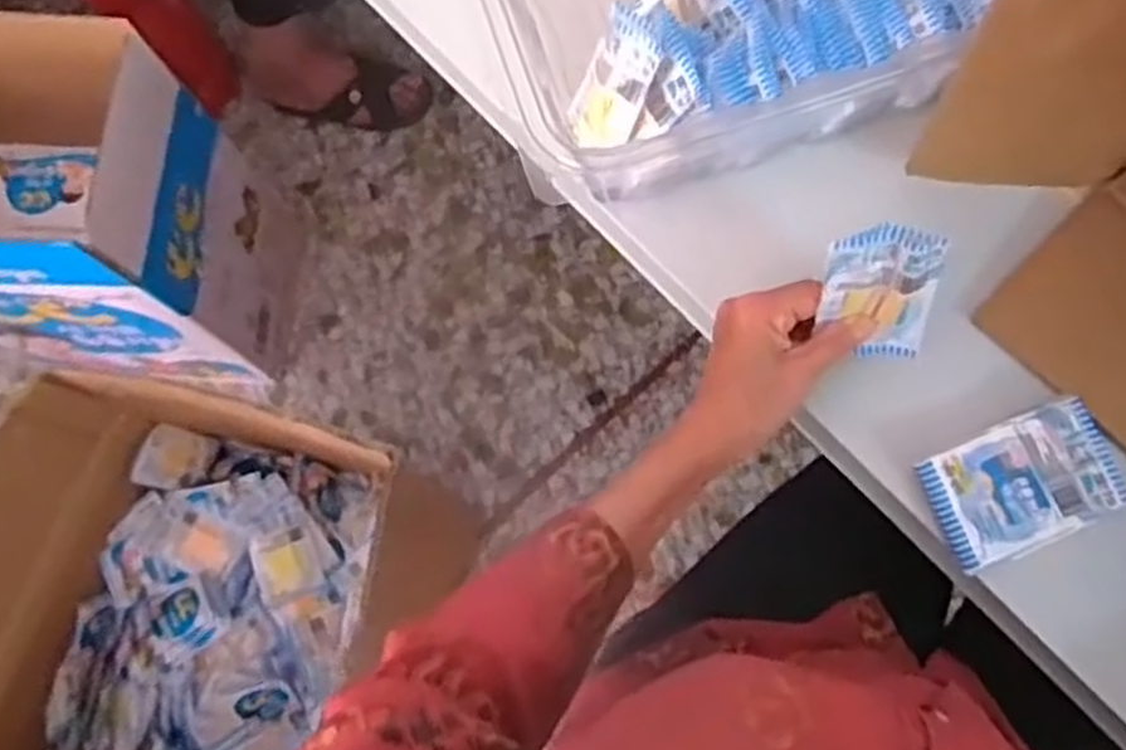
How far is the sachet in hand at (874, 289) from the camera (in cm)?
53.1
